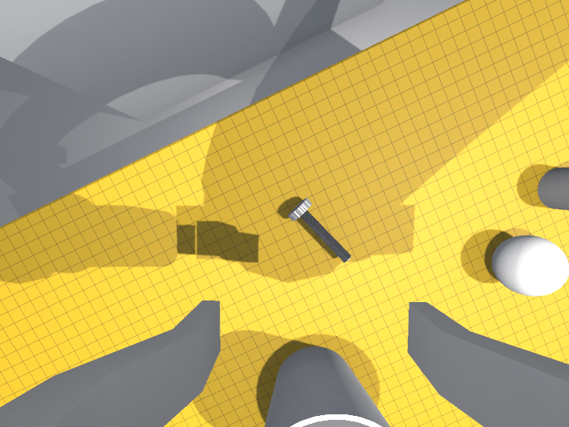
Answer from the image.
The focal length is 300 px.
(1) closer to the fingers: the cup or the ball
Solution: cup
(2) closer to the fingers: the bolt or the spot at [423, 167]
Solution: bolt
(3) Give me the side offset to the spot at [564, 70], measured from the fingertips. Measure in inches. Leave out the unit. Count right as positive.
Solution: 7.7
(4) Is the target, the spot at [447, 20], left or right of where the fingers are?
Solution: right
(5) In gripper-forward terms, how far away is the spot at [447, 20] from the tips in inches? Leave out the unit.
Solution: 4.4
(6) Estimate how much forward motion is left before the fingertips draw level with the spot at [564, 70]. Measure in inches. Leave out the unit.
Solution: 4.6
